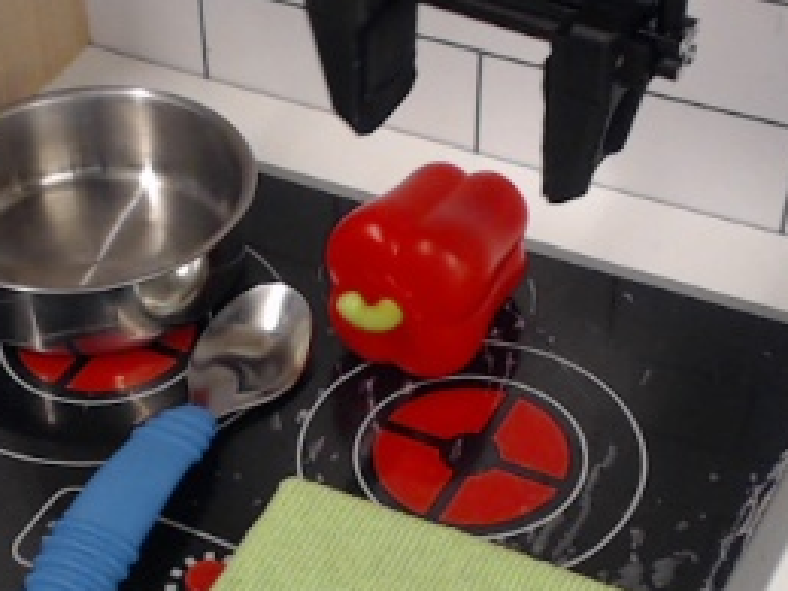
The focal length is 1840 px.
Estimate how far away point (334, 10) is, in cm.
42.5
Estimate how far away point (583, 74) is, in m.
0.397
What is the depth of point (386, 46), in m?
0.446
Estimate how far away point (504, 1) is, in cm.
40.8
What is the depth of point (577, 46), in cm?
39.3
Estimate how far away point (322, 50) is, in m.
0.437
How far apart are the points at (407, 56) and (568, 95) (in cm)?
6.7
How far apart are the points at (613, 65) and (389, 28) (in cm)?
7.2
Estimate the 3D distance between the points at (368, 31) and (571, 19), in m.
0.055
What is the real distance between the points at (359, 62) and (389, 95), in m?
0.022
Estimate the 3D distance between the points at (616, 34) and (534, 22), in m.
0.025
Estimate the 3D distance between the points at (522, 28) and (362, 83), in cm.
4.8
